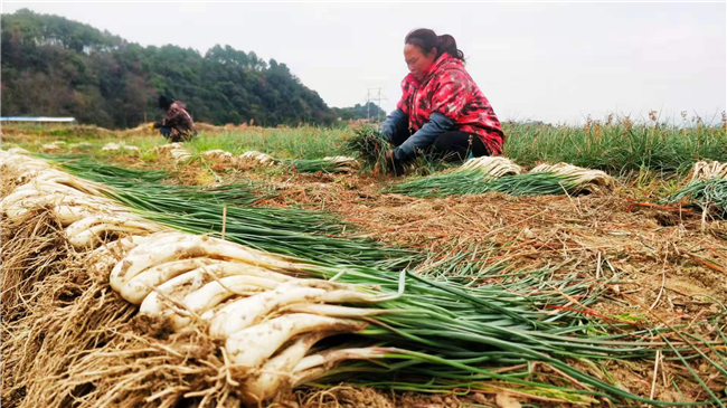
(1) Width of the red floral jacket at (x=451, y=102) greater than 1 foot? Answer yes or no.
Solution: Yes.
